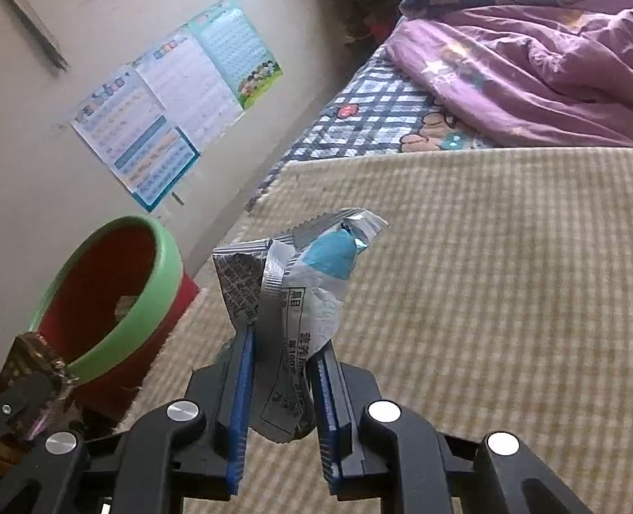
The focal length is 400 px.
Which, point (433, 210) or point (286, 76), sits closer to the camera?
point (433, 210)

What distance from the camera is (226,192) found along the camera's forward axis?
1.97m

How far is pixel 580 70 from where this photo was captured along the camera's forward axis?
0.69 metres

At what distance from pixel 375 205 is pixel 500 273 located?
141 millimetres

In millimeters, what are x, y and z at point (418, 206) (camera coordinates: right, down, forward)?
(89, -43, 336)

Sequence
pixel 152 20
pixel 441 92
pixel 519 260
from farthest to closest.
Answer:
1. pixel 152 20
2. pixel 441 92
3. pixel 519 260

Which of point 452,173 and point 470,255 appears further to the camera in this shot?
point 452,173

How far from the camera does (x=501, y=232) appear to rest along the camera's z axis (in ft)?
0.92

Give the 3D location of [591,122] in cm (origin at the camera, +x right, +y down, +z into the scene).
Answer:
(59.5, -27.5, 65.6)

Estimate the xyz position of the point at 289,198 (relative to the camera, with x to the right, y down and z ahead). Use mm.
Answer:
(-29, -64, 432)

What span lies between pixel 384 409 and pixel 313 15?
2.75 meters

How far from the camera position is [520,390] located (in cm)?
20.2

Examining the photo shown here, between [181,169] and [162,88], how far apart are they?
40.2cm

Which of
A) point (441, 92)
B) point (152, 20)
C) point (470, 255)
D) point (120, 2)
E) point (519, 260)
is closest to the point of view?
point (519, 260)

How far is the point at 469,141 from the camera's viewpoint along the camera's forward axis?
2.938ft

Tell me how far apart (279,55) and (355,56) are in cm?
80.8

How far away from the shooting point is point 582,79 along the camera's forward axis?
2.282 ft

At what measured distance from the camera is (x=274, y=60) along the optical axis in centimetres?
209.0

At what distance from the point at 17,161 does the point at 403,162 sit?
146.0 cm

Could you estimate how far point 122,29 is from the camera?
1370mm

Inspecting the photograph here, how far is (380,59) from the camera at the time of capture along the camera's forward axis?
1417mm

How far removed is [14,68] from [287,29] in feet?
5.28

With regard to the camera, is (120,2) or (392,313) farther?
(120,2)
